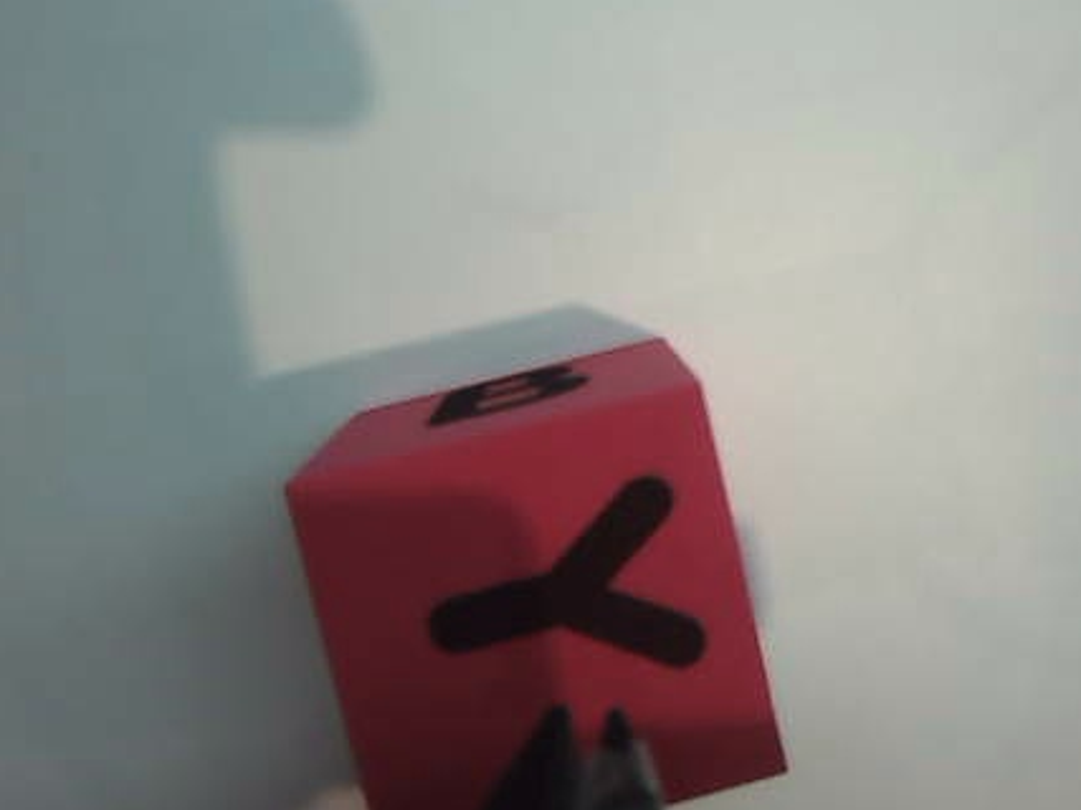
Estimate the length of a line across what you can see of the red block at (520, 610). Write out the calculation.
True span: about 4.9 cm
Endpoints: (331, 658), (739, 556)
Span in pixels = sqrt((739 - 331)^2 + (658 - 556)^2) = 421 px
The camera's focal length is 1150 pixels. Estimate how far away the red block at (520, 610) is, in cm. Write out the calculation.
Distance = focal length * true span / span in pixels = 1150 * 4.9 / 421 = 13.4 cm
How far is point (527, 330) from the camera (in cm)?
18.6
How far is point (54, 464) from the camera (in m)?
0.179
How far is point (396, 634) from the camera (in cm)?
13.5
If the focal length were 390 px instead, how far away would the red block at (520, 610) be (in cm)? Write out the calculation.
Distance = focal length * true span / span in pixels = 390 * 4.9 / 421 = 4.5 cm
